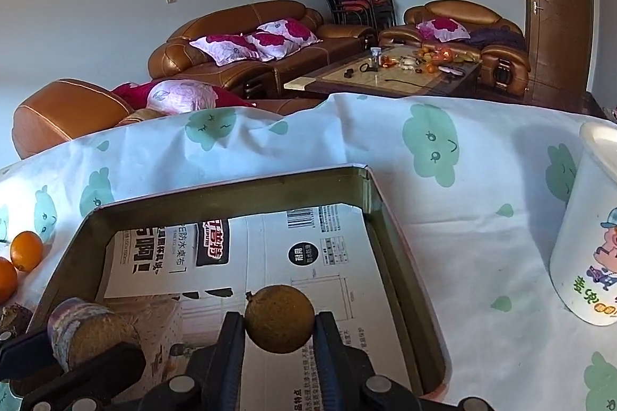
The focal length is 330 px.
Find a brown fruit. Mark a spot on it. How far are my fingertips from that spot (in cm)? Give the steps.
Where the fingertips would meet: at (278, 327), depth ≈ 12.9 cm
Brown fruit: at (280, 318), depth ≈ 10.9 cm
Forward = object depth − fingertip depth = 10.9 − 12.9 = -2.0 cm
Right of the fingertips ≈ 0.1 cm
Down from the fingertips ≈ -0.9 cm
Total distance = √(forward² + right² + down²) = √((-2.0)² + 0.1² + (-0.9)²) = 2.2 cm
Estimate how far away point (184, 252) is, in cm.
22.6
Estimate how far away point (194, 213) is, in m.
0.229
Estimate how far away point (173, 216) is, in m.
0.231
